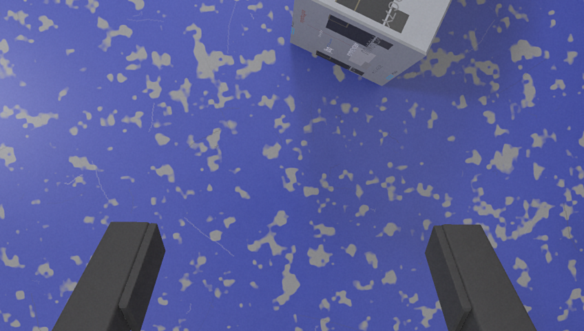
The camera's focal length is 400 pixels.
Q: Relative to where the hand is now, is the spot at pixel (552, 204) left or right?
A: For alignment with the spot at pixel (552, 204), the direction of travel is right.
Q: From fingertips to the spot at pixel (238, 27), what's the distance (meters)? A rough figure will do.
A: The Euclidean distance from the gripper fingertips to the spot at pixel (238, 27) is 0.15 m.
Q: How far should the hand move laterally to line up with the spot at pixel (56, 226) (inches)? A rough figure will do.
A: The arm's lateral step to align the jaws with the spot at pixel (56, 226) is 5 in left.
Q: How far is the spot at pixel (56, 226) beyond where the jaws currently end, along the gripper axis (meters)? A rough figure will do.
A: The gripper's remaining advance to be level with the spot at pixel (56, 226) is 0.08 m.
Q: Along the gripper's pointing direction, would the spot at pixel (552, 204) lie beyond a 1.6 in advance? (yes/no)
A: Yes.
